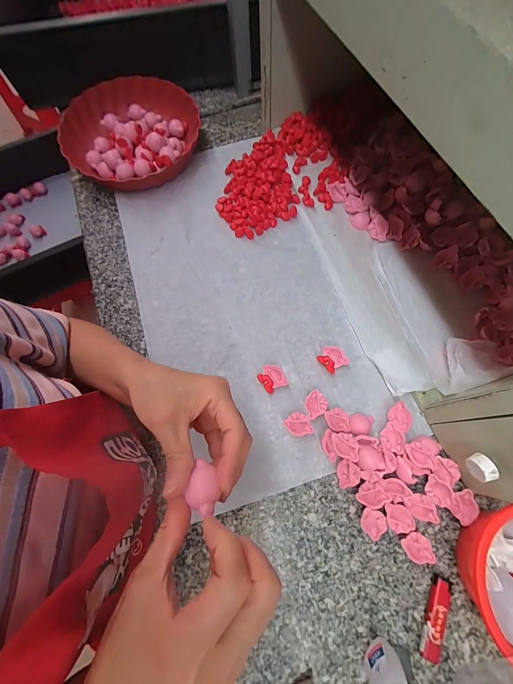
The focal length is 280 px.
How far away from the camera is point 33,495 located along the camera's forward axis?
0.193 metres

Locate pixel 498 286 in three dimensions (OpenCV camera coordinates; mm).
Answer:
(339, -77, 392)

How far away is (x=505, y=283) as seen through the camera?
1.274 ft

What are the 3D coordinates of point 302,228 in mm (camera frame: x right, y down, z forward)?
(78, -192, 474)

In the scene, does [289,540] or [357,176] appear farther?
[357,176]

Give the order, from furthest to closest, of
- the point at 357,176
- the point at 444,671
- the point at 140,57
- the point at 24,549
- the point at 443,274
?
the point at 140,57 > the point at 357,176 > the point at 443,274 > the point at 444,671 > the point at 24,549

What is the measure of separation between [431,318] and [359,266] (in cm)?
12.6

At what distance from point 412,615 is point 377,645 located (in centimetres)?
5.0

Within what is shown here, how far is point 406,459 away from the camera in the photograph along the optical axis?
1.117 feet

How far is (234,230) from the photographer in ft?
1.570

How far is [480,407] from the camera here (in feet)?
0.890

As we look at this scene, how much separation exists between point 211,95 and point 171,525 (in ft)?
2.503

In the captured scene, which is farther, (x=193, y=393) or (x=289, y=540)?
(x=289, y=540)

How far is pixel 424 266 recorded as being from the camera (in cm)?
42.1

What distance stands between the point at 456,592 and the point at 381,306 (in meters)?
0.345

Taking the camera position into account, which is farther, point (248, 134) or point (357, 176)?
point (248, 134)

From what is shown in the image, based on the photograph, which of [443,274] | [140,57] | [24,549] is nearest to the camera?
[24,549]

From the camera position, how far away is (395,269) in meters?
0.422

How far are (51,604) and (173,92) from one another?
28.39 inches

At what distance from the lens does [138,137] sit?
0.493 metres

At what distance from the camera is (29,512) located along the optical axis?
18.9 centimetres

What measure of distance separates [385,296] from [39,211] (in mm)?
1020

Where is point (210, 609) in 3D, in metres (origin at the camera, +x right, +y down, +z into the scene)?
(-0.023, 0.134, 0.140)
